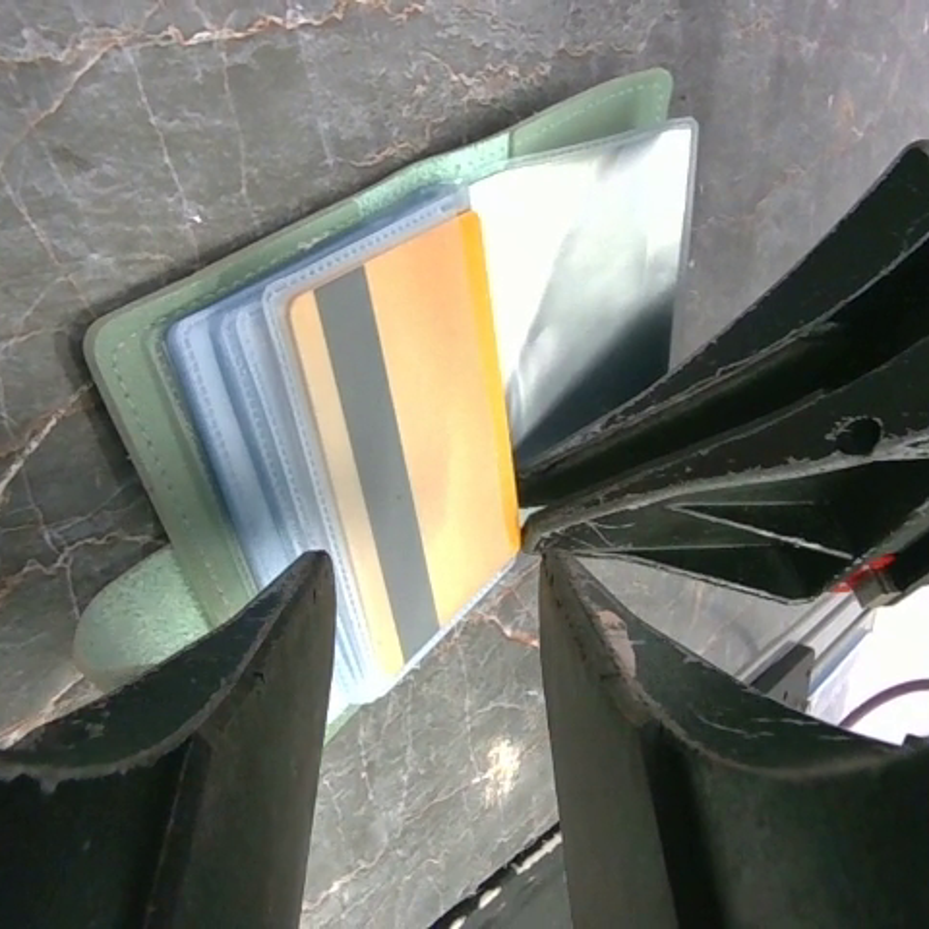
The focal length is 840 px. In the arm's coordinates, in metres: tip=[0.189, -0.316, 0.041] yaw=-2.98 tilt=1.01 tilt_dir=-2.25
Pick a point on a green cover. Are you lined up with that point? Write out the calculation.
Green cover: at (182, 591)
Where the gripper would land if lowered vertically: (353, 545)
Error right in the picture ≈ -0.029 m
Error up in the picture ≈ -0.003 m
Picture right, in the arm's axes = (cos(yaw), sin(yaw)) = (cos(-2.98), sin(-2.98)) = (-0.987, -0.161)
Picture up, in the arm's axes = (-sin(yaw), cos(yaw)) = (0.161, -0.987)
Move = error right × picture right + error up × picture up = -0.029 × (-0.987, -0.161) + (-0.003) × (0.161, -0.987) = (0.028, 0.008) m
New position = tip + move = (0.189, -0.316) + (0.028, 0.008) = (0.217, -0.308) m
Distance to move = √(0.028² + 0.008²) = 0.029 m
Lined up (within 0.02 m)? 0.029 ≥ 0.02, so no
